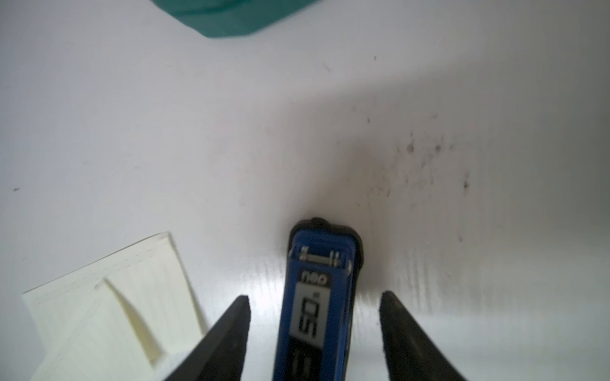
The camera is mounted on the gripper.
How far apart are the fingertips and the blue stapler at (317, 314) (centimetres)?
0.5 cm
